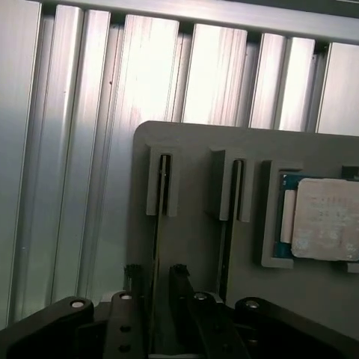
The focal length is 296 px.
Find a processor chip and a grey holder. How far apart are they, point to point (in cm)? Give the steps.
Processor chip: pixel (329, 218), depth ≈ 15.3 cm
Grey holder: pixel (191, 149), depth ≈ 16.6 cm
Gap in the image plane ≈ 7.9 cm
Depth gap = 16.6 − 15.3 = 1.3 cm
Straight-line distance = √(gap in the image plane² + depth gap²) = √(7.9² + 1.3²) = 8.0 cm
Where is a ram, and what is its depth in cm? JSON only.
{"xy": [158, 229], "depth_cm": 15.1}
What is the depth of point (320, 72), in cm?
17.1
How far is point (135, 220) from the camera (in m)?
0.17
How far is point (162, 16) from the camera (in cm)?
16.8
